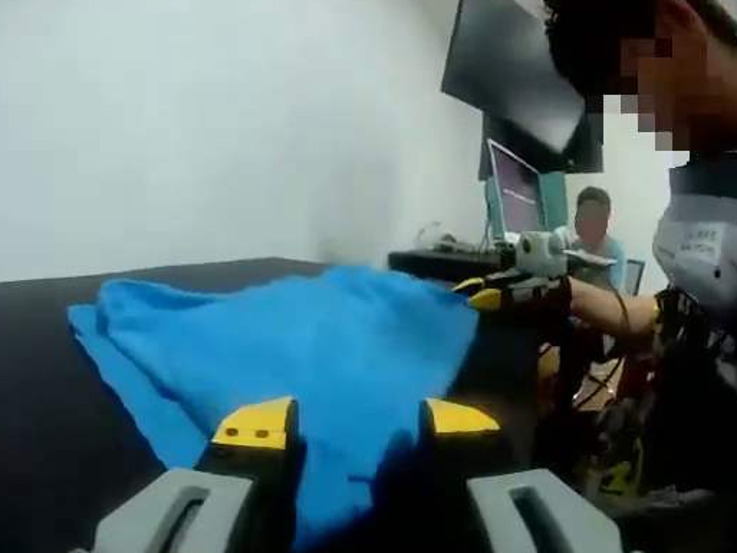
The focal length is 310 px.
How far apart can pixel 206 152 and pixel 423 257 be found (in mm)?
1094

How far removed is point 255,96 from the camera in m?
0.692

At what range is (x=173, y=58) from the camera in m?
0.458

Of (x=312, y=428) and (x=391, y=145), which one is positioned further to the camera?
(x=391, y=145)

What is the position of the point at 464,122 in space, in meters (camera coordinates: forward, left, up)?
(2.168, -0.793, 1.243)

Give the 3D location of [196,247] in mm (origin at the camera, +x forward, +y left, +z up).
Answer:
(655, 419, 68)

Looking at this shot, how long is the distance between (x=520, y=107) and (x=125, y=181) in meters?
0.943

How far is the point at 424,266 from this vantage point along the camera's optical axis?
1.473m

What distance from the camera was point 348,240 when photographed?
118.4cm

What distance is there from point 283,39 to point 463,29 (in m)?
0.556

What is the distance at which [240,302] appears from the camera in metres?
0.320

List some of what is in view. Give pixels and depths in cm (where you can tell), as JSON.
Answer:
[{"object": "lit monitor", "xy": [512, 187], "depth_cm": 67.9}, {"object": "person", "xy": [727, 280]}, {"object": "wall-mounted dark screen", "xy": [512, 65], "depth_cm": 55.4}, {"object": "blue cloth", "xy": [303, 352]}, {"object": "white wall", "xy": [153, 94], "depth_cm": 45.3}]

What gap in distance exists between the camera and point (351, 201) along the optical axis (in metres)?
1.150

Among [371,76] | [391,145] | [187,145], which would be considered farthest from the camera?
[391,145]

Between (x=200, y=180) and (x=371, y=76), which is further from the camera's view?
(x=371, y=76)

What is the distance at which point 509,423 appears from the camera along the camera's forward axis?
0.522ft

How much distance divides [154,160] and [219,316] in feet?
1.656

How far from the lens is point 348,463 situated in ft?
0.366
